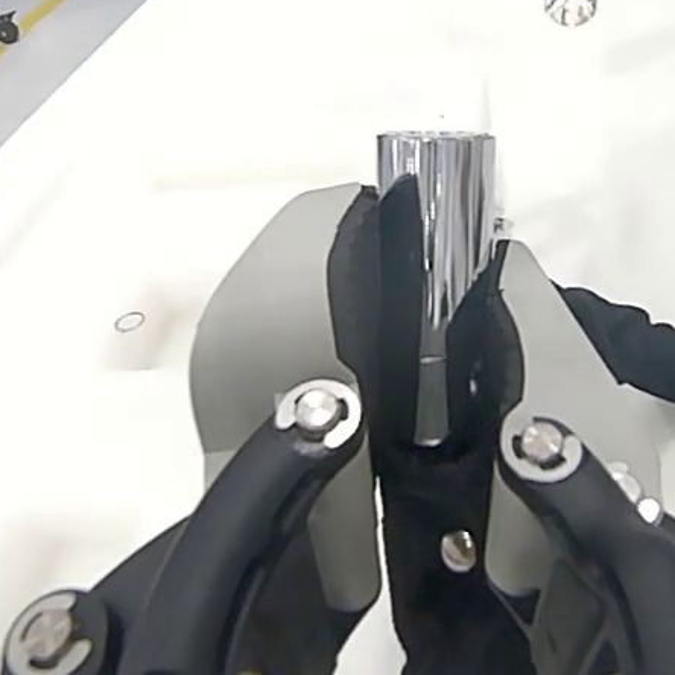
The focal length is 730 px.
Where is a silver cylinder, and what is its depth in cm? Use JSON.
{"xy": [450, 167], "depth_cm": 10.4}
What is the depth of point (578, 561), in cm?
7.7
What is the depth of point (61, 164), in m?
0.338
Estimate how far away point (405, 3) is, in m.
0.484
